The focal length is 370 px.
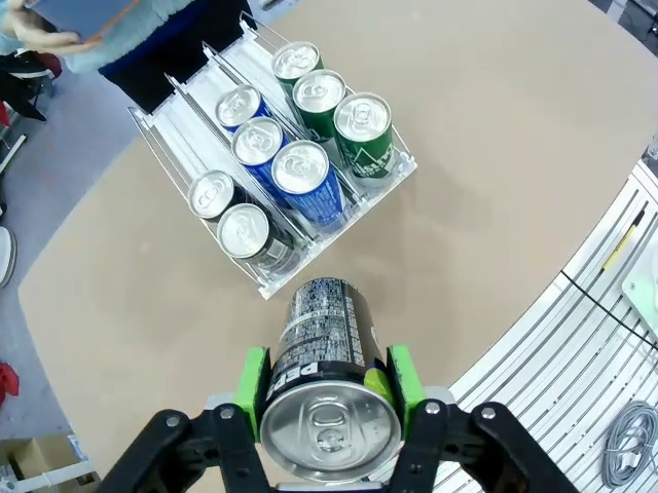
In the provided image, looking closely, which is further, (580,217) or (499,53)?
(499,53)

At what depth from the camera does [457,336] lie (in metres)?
0.398

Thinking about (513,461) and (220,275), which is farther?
(220,275)

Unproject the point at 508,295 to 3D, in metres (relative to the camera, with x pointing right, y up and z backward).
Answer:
(0.206, -0.054, -0.396)

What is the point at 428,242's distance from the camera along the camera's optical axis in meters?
0.426

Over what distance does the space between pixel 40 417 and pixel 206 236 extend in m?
1.973

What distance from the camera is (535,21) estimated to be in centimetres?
46.3

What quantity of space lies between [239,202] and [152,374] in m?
0.292

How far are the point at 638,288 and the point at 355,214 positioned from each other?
49.5 cm

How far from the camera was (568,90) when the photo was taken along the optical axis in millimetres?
430

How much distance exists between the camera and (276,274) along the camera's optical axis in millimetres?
427

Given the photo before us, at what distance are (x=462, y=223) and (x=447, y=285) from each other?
7.6cm

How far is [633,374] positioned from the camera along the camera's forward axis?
443 millimetres

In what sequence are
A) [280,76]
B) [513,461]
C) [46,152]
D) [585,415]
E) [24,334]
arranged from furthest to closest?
[46,152]
[24,334]
[585,415]
[280,76]
[513,461]

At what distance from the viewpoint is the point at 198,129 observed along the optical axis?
1.702ft

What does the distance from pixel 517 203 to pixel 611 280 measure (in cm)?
26.8

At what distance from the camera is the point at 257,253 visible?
1.087 ft

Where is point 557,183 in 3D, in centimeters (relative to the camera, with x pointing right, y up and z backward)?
(29.1, 8.4, -40.9)

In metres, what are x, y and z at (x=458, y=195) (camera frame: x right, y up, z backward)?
(0.155, 0.065, -0.431)

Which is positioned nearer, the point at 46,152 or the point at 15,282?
the point at 15,282

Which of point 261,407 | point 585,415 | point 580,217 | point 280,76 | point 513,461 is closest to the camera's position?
point 513,461

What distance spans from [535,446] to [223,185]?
0.335m

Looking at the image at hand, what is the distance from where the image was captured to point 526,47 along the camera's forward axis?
1.494 feet
